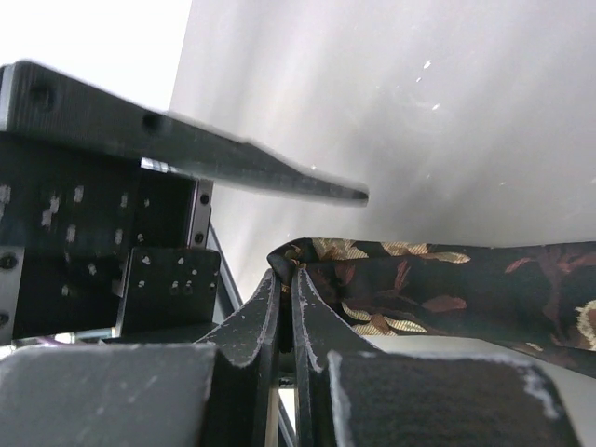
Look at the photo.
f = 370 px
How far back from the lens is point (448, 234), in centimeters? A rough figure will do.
15 centimeters
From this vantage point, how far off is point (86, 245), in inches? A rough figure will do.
5 inches
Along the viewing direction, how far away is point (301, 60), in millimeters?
255 millimeters
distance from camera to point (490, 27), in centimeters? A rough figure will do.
14 centimeters
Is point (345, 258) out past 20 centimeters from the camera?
no
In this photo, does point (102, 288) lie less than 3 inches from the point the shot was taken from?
no
